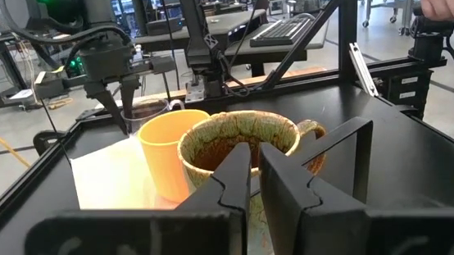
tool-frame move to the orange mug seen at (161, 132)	Left 9.9 cm; down 8.7 cm; forward 21.1 cm.
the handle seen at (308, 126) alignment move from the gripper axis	Right 6.3 cm; down 4.5 cm.
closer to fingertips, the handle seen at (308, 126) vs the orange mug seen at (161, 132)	The handle.
